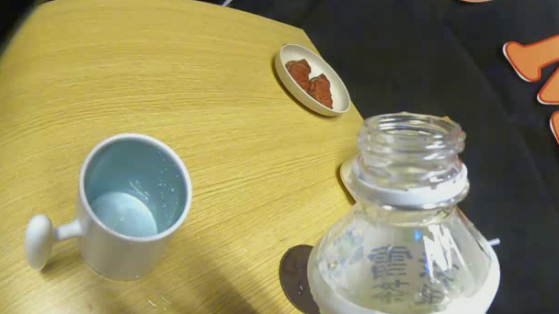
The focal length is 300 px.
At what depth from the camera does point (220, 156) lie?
36.2cm

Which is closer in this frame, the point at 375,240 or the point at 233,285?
the point at 375,240

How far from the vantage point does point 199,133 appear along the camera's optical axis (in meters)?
0.361

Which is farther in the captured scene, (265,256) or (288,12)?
(288,12)

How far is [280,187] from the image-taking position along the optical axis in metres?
0.397

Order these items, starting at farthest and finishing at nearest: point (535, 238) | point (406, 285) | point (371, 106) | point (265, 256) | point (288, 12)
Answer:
point (288, 12) > point (371, 106) > point (535, 238) > point (265, 256) > point (406, 285)

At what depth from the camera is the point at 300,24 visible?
87.2cm

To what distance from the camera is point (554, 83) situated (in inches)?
16.96

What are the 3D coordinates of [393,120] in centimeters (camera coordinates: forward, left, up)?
(7.7, -3.0, 1.2)

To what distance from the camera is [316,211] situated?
41.3 centimetres

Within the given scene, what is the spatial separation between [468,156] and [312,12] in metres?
0.673

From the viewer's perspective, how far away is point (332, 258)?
0.082m

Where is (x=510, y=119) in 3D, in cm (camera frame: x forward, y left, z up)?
(50.7, -47.8, 11.6)

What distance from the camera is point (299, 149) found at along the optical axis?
483 millimetres

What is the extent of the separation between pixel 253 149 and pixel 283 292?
0.696 ft

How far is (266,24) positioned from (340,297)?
0.772m

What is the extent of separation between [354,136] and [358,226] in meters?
0.604

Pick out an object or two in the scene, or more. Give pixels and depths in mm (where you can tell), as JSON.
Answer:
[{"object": "white cup", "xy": [127, 207]}, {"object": "uncapped bottle", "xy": [404, 269], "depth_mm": 67}, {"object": "wooden counter", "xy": [173, 84], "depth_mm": 377}, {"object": "dark coaster", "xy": [295, 278], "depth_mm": 308}]
